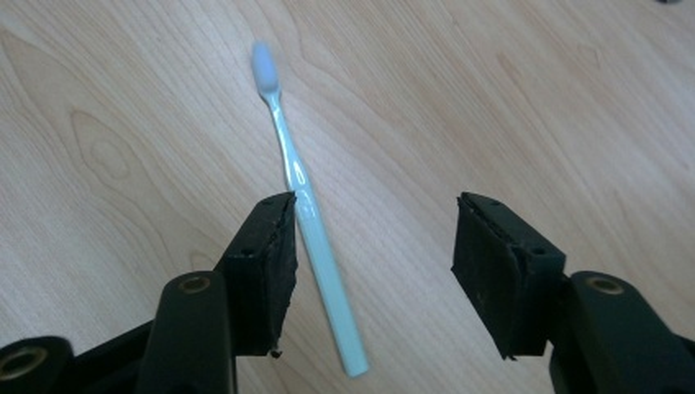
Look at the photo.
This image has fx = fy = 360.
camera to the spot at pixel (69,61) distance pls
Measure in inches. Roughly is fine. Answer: Its depth is about 7 in.
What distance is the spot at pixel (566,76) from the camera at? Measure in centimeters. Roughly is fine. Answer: That's 24 cm.
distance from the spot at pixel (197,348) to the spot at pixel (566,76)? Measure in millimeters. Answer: Best guess: 274 mm.
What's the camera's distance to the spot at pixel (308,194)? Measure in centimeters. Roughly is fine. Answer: 20 cm.
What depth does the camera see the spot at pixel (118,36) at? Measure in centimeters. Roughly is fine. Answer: Close to 20 cm.
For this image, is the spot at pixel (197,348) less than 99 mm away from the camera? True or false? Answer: True.
